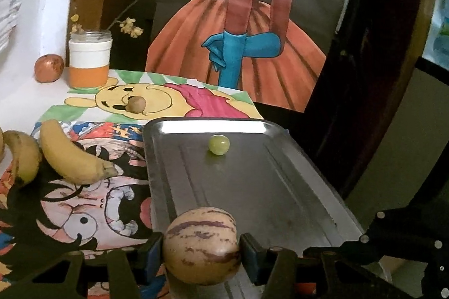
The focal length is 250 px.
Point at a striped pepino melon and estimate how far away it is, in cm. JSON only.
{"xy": [201, 246], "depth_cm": 12.4}
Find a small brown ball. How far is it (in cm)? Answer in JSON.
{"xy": [136, 104], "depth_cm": 35.5}
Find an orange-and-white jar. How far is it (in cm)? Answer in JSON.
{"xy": [89, 61], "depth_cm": 37.0}
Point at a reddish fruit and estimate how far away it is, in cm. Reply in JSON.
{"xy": [49, 68], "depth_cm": 38.3}
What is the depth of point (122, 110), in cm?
36.4
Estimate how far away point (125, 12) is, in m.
0.574
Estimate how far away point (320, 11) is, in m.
0.608
